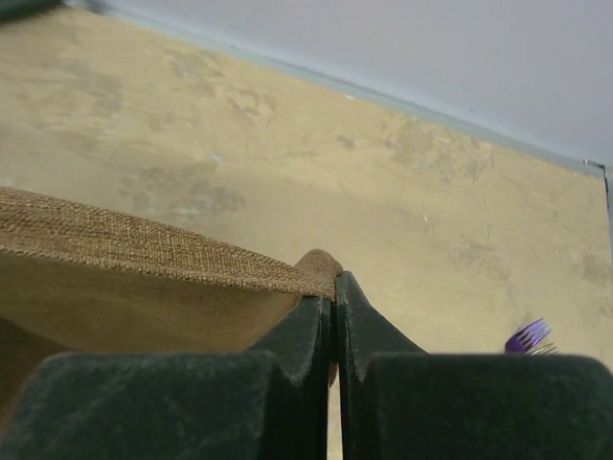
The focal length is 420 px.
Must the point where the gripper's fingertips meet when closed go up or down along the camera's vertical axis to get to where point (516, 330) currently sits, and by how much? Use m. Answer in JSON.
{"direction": "down", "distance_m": 0.102}

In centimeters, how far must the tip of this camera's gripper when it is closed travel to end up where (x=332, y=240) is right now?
31.7

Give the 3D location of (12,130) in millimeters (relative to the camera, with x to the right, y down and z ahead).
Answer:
(-289, -98, 433)

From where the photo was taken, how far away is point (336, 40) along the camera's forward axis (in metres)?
0.499

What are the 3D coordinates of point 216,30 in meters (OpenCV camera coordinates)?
(-0.108, -0.243, 0.517)

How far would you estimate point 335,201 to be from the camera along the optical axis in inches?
18.95

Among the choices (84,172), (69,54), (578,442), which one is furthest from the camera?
(69,54)

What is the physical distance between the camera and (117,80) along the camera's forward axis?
0.474m

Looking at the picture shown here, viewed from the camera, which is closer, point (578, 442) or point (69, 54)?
point (578, 442)

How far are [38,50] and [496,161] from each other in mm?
561

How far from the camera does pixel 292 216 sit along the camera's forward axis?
0.465m

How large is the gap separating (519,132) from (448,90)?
0.430ft

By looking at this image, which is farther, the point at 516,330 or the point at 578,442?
the point at 516,330

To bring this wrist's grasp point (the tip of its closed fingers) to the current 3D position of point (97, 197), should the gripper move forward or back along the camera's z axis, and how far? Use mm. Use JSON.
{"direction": "forward", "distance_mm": 278}

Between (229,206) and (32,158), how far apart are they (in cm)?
19.4

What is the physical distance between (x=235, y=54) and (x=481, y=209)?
365mm

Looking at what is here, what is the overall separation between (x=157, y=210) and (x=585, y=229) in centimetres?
55.3

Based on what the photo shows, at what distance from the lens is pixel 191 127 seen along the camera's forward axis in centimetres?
47.4

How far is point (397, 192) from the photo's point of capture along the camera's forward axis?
50.3cm

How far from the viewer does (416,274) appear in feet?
1.552

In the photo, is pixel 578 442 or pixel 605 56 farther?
pixel 605 56

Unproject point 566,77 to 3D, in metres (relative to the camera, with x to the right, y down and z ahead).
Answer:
(0.310, -0.183, 0.472)

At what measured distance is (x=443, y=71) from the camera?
50.5cm

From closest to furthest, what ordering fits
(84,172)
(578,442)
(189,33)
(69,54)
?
(578,442)
(84,172)
(69,54)
(189,33)

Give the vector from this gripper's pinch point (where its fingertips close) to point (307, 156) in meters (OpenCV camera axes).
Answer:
(-0.008, -0.104, 0.344)

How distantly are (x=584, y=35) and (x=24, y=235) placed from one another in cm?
52.3

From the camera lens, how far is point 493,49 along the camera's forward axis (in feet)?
1.513
